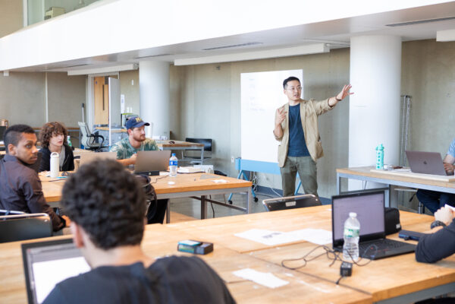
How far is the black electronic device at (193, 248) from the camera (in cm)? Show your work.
Opposite edges: (177, 244), (213, 250)
Real size ~ 17.2 cm
Size in pixels = sqrt((213 - 177)**2 + (250 - 244)**2) = 36 px
Focal length ~ 510 px
Distance from the camera = focal length * real size / size in pixels = 510 * 17.2 / 36 = 243.7 cm
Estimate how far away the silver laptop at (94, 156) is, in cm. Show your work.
Opposite edges: (79, 159), (115, 153)
Real size ~ 34.5 cm
Size in pixels = sqrt((115 - 79)**2 + (159 - 153)**2) = 36 px
Distance from the camera = focal length * real size / size in pixels = 510 * 34.5 / 36 = 488.8 cm
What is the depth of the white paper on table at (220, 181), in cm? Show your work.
Opposite edges: (212, 181), (227, 181)
Real size ~ 14.7 cm
Size in pixels = 227 - 212 = 15 px
Distance from the camera = focal length * real size / size in pixels = 510 * 14.7 / 15 = 499.8 cm
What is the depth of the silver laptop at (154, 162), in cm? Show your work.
Opposite edges: (134, 164), (168, 163)
Real size ~ 34.4 cm
Size in pixels = sqrt((168 - 134)**2 + (164 - 163)**2) = 34 px
Distance from the camera = focal length * real size / size in pixels = 510 * 34.4 / 34 = 516.0 cm
